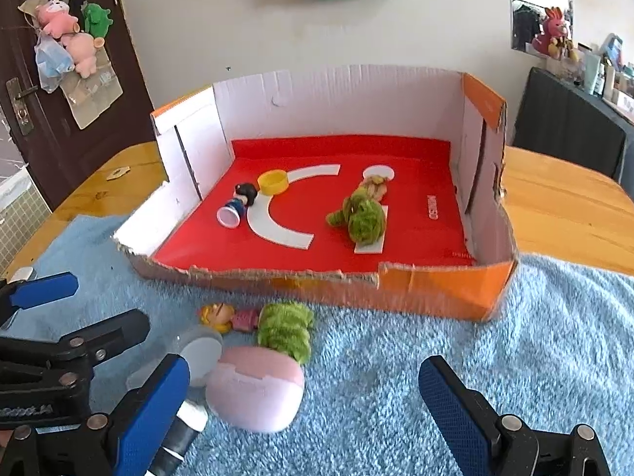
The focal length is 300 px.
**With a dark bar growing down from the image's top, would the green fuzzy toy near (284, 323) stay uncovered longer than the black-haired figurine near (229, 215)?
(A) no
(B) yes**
B

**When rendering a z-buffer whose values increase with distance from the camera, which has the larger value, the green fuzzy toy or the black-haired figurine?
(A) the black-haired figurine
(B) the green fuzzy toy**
A

